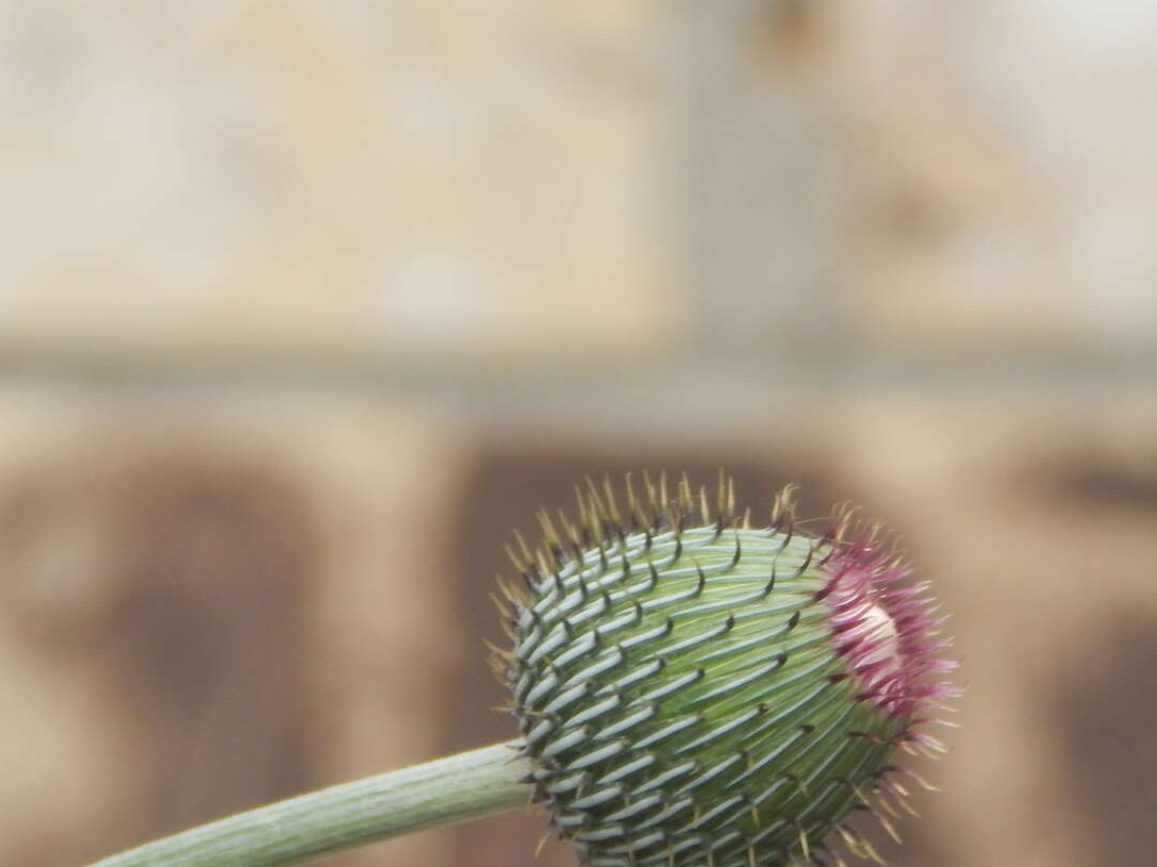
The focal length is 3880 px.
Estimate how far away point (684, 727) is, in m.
0.212
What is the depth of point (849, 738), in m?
0.208
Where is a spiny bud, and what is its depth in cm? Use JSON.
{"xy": [720, 694], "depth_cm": 21.2}
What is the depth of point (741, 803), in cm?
20.9
